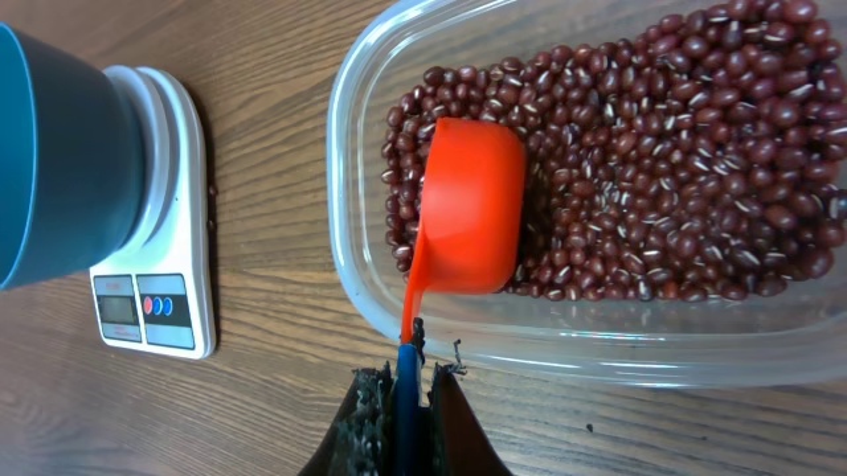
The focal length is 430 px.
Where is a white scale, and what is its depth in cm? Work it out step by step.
Location: (151, 288)
Edge pixels: (139, 67), (155, 352)
Size in pixels = sqrt((155 - 139)**2 + (352 - 67)**2) = 285 px
Real size ~ 21.3 cm
Distance = focal length * real size / size in pixels = 430 * 21.3 / 285 = 32.1 cm
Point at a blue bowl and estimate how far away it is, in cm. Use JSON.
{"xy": [72, 150], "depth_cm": 23.7}
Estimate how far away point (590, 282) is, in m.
0.150
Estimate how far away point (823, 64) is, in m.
0.112
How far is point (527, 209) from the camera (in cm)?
15.9
